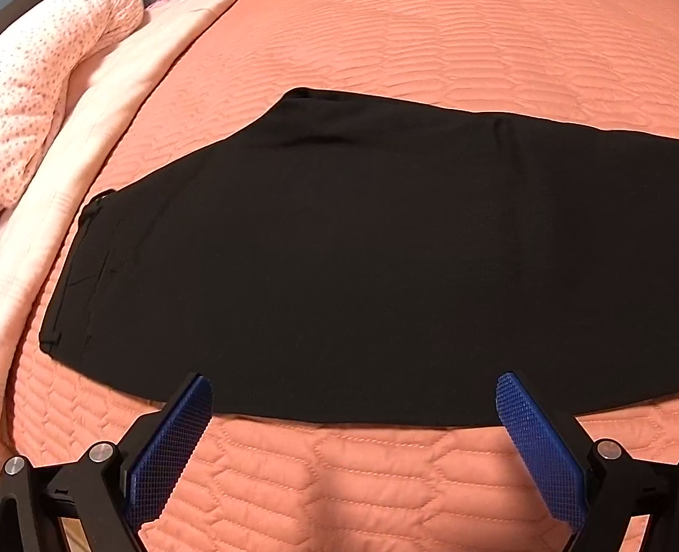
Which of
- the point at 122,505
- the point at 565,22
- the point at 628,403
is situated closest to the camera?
the point at 122,505

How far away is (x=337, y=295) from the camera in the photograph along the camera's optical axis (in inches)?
8.85

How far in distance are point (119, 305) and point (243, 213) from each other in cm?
14.7

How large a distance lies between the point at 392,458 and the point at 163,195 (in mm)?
330

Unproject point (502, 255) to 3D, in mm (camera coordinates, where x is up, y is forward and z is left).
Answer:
(13, 203, -99)

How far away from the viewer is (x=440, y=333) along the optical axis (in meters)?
0.194

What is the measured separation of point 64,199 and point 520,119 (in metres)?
0.585

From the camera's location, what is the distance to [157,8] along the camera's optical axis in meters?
0.875

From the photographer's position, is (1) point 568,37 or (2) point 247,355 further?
(1) point 568,37

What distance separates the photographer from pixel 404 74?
0.325 m

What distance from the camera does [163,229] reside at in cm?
31.6

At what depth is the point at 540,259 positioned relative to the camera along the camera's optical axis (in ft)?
0.635

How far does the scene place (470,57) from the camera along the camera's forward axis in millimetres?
313

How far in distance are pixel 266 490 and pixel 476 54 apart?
433 mm

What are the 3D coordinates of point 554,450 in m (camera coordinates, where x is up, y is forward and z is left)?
(-0.042, 0.068, -0.051)

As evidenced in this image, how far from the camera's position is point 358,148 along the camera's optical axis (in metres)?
0.281

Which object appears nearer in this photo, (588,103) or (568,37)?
(588,103)

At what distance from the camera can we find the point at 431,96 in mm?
296

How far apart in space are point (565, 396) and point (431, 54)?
1.169ft

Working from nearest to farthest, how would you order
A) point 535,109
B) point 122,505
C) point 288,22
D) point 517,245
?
point 122,505 → point 517,245 → point 535,109 → point 288,22

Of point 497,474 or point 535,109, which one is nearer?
point 497,474

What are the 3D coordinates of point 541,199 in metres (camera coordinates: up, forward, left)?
(0.052, 0.211, -0.136)

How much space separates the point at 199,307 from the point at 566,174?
28.9 cm
